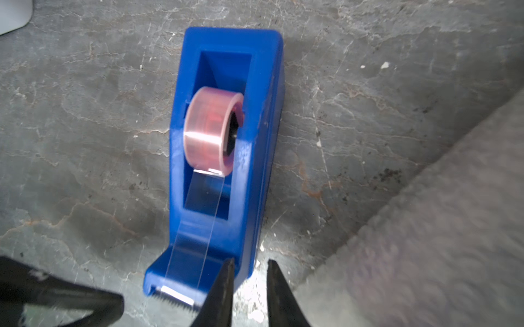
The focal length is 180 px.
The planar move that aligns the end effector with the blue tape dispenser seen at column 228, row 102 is 1.3 cm left and 7.2 cm up.
